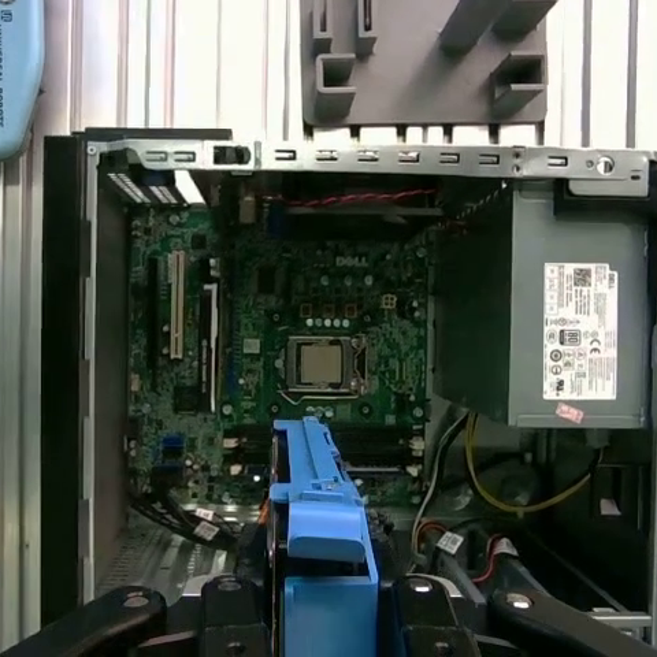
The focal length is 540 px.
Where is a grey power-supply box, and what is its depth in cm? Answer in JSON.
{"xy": [544, 304], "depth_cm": 30.5}
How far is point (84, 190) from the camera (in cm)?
29.0
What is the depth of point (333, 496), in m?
0.141
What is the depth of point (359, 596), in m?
0.118
